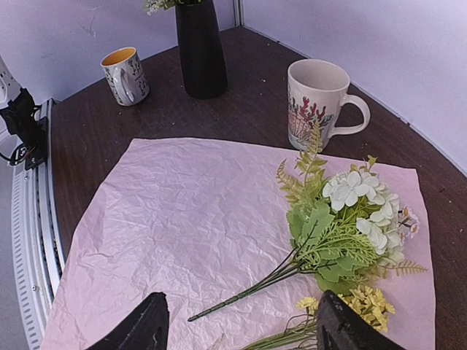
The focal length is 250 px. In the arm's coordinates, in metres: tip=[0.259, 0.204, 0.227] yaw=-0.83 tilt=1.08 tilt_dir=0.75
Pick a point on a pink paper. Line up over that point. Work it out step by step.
Pink paper: pixel (185, 222)
Going straight down, the gripper lands at: (247, 328)
Gap right in the picture ≈ -0.084 m
Gap up in the picture ≈ 0.146 m
Picture right, in the arm's axes = (cos(yaw), sin(yaw)) = (cos(-0.83), sin(-0.83)) = (0.675, -0.738)
Picture up, in the arm's axes = (-sin(yaw), cos(yaw)) = (0.738, 0.675)
Move = gap right × picture right + gap up × picture up = -0.084 × (0.675, -0.738) + 0.146 × (0.738, 0.675) = (0.051, 0.161) m
New position = tip + move = (0.259, 0.204) + (0.051, 0.161) = (0.310, 0.365) m
Distance to move = √(0.051² + 0.161²) = 0.169 m
Already lined up (within 0.02 m)? 0.169 ≥ 0.02, so no
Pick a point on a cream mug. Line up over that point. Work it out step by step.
Cream mug: pixel (322, 78)
Going straight down, the gripper lands at: (247, 328)
Gap right in the picture ≈ 0.135 m
Gap up in the picture ≈ 0.329 m
Picture right, in the arm's axes = (cos(yaw), sin(yaw)) = (cos(-0.83), sin(-0.83)) = (0.675, -0.738)
Picture up, in the arm's axes = (-sin(yaw), cos(yaw)) = (0.738, 0.675)
Move = gap right × picture right + gap up × picture up = 0.135 × (0.675, -0.738) + 0.329 × (0.738, 0.675) = (0.334, 0.122) m
New position = tip + move = (0.259, 0.204) + (0.334, 0.122) = (0.593, 0.326) m
Distance to move = √(0.334² + 0.122²) = 0.356 m
Already lined up (within 0.02 m)? 0.356 ≥ 0.02, so no
